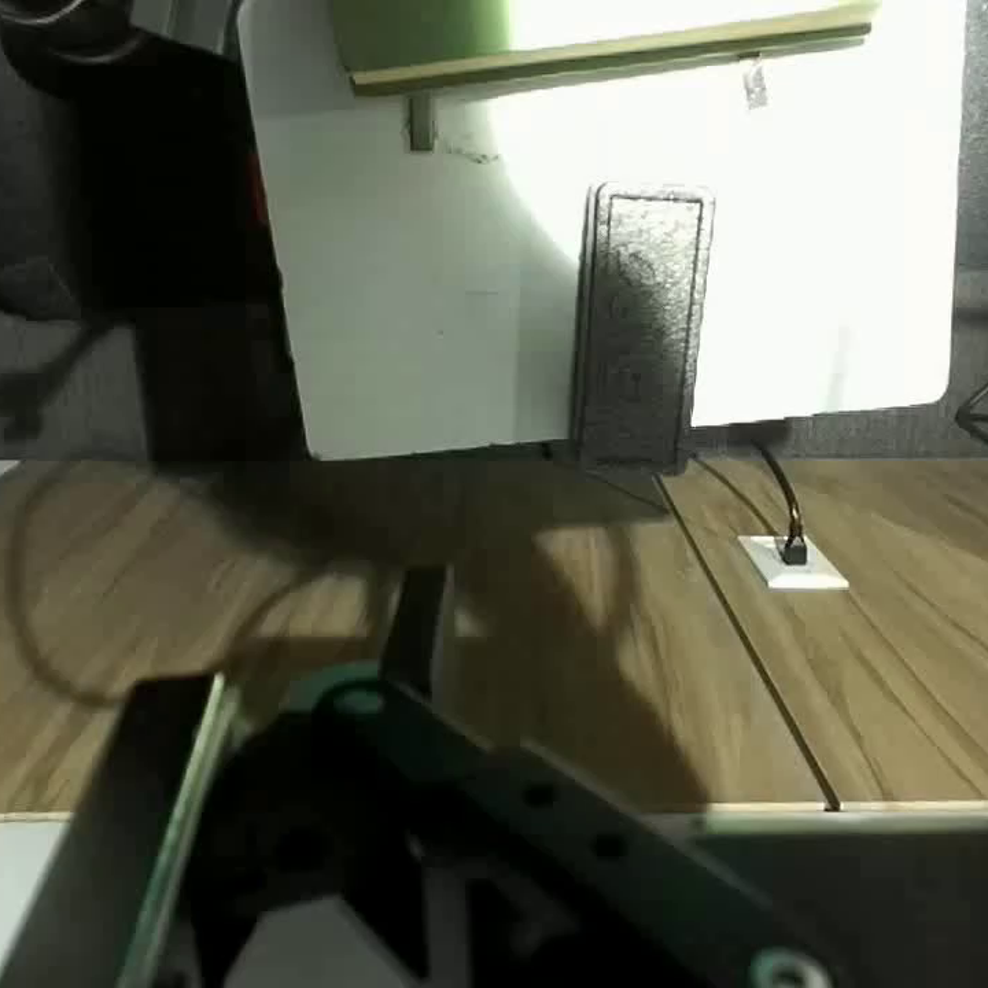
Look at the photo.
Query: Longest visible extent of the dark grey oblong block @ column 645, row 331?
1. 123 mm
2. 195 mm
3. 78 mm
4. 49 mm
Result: 1
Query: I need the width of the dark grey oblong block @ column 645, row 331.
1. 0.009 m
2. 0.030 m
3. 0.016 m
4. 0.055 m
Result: 4
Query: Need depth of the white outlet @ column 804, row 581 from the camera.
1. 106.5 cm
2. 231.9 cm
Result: 1
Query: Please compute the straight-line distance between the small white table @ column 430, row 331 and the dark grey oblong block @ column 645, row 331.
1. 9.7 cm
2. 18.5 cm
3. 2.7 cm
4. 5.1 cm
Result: 1
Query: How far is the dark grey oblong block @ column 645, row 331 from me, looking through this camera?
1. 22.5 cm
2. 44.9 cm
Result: 2
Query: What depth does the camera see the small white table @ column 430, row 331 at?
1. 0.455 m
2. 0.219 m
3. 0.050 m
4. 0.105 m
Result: 1
